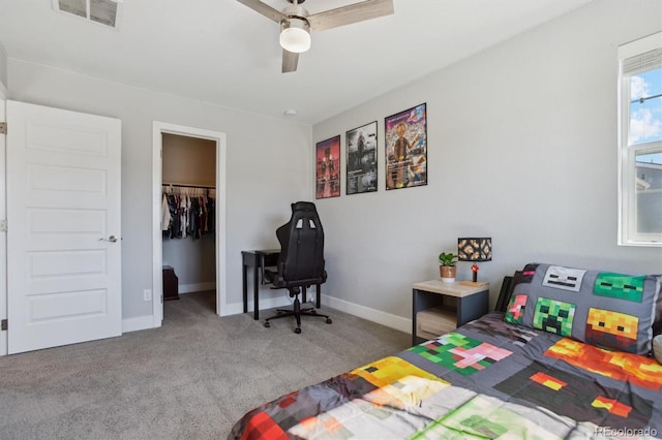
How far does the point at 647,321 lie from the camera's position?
1.45 metres

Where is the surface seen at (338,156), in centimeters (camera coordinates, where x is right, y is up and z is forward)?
(10, 82, 409)

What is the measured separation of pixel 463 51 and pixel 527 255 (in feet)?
5.63

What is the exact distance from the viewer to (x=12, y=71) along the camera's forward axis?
9.15 feet

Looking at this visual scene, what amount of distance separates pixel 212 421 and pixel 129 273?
2.18 metres

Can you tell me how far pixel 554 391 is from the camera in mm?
1121

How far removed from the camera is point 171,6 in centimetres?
208

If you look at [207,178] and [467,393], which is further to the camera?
[207,178]

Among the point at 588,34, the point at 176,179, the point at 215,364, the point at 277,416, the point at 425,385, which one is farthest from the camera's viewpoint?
the point at 176,179

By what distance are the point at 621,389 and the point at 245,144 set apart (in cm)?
395

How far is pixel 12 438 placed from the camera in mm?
1609

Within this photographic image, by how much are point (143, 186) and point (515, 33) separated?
12.1 ft

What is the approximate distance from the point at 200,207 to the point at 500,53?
442 cm

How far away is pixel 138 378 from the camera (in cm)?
225

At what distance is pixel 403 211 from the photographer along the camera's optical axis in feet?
10.7

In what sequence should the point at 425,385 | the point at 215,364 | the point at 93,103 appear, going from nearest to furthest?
1. the point at 425,385
2. the point at 215,364
3. the point at 93,103

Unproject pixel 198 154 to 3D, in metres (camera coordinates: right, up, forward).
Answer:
(-2.27, 1.12, 5.39)

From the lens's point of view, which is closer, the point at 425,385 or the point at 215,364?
the point at 425,385

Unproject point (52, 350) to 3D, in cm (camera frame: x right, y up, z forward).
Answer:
(-243, -114, 276)

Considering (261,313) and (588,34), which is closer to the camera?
(588,34)

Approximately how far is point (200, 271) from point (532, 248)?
15.9ft

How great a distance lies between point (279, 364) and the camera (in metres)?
2.50

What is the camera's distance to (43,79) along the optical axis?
291 centimetres
